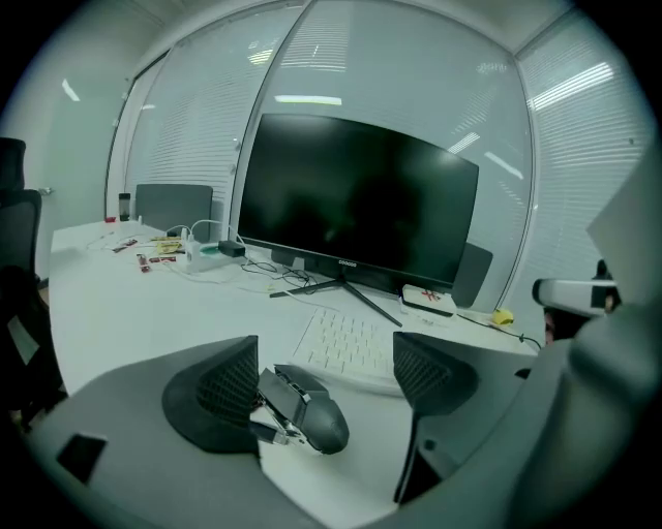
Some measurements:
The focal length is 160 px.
The spot at [361, 163] and the spot at [317, 404] differ in depth, and the closer of them is the spot at [317, 404].
The distance from the camera to the spot at [310, 330] is 0.251 meters.
From where the picture was taken, the spot at [197, 313] is about 0.238 meters away.
From where the picture was taken, the spot at [444, 252] is about 0.357 meters away.
The image puts the spot at [237, 147] at a depth of 0.464 meters.
